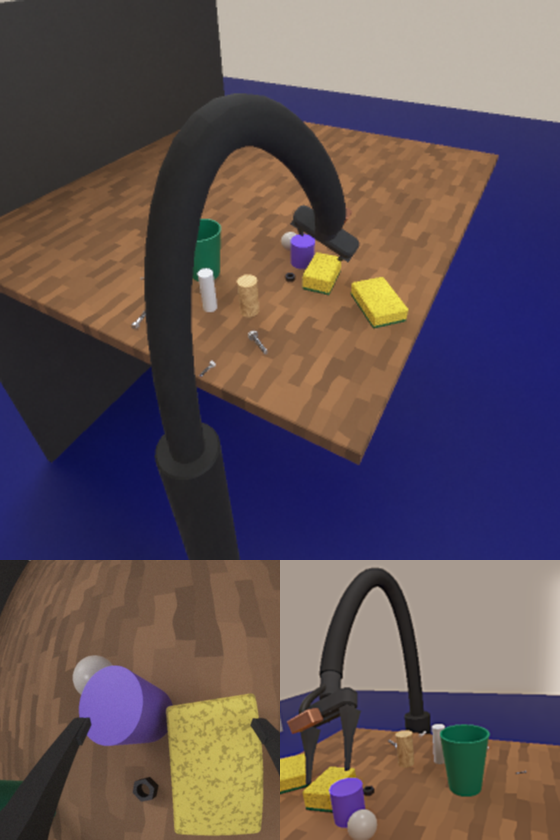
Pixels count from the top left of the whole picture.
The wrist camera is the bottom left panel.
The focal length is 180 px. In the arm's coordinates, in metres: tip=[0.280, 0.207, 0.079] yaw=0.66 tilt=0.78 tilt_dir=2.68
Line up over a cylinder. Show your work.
Cylinder: at (124, 708)
Where the gripper would land if it went straight down: (185, 724)
Error right in the picture ≈ -0.032 m
Error up in the picture ≈ 0.008 m
Picture right, in the arm's axes = (cos(yaw), sin(yaw)) = (cos(0.66), sin(0.66)) = (0.790, 0.613)
Picture up, in the arm's axes = (-sin(yaw), cos(yaw)) = (-0.613, 0.790)
Move = error right * picture right + error up * picture up = -0.032 * (0.790, 0.613) + 0.008 * (-0.613, 0.790) = (-0.030, -0.013) m
New position = tip + move = (0.280, 0.207) + (-0.030, -0.013) = (0.250, 0.194) m
Distance to move = sqrt((-0.030)^2 + (-0.013)^2) = 0.033 m
Already lined up (within 0.02 m)? 0.033 >= 0.02, so no
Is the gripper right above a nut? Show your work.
Nut: at (140, 791)
Where the gripper would land if it went straight down: (185, 724)
Error right in the picture ≈ -0.048 m
Error up in the picture ≈ -0.059 m
Picture right, in the arm's axes = (cos(yaw), sin(yaw)) = (cos(0.66), sin(0.66)) = (0.790, 0.613)
Picture up, in the arm's axes = (-sin(yaw), cos(yaw)) = (-0.613, 0.790)
Move = error right * picture right + error up * picture up = -0.048 * (0.790, 0.613) + (-0.059) * (-0.613, 0.790) = (-0.002, -0.076) m
New position = tip + move = (0.280, 0.207) + (-0.002, -0.076) = (0.278, 0.131) m
Distance to move = sqrt((-0.002)^2 + (-0.076)^2) = 0.076 m
Lined up (within 0.02 m)? 0.076 >= 0.02, so no
